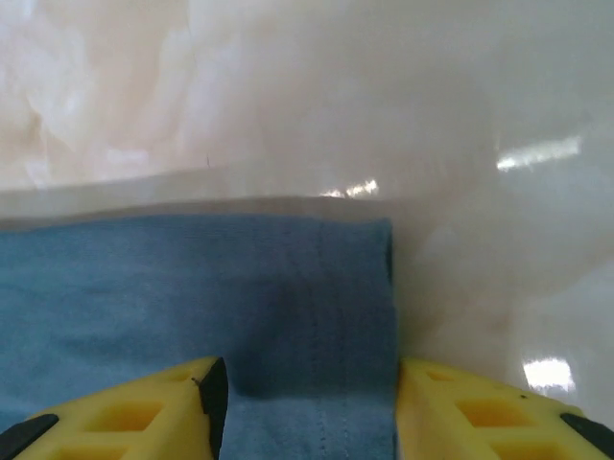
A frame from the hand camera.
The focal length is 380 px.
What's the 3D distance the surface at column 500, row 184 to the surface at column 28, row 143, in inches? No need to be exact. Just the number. 5
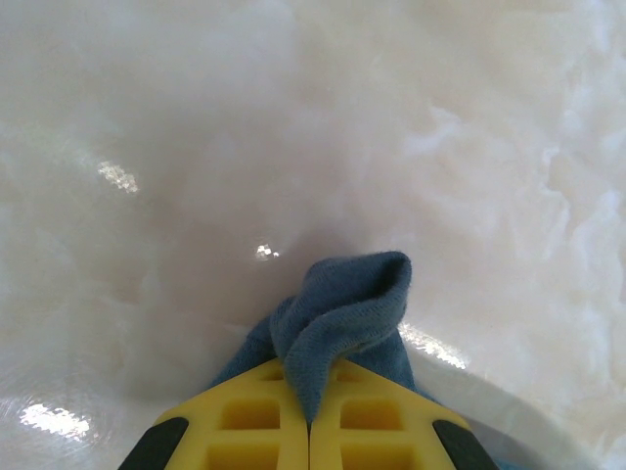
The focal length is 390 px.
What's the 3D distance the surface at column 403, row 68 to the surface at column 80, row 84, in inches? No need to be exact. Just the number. 3
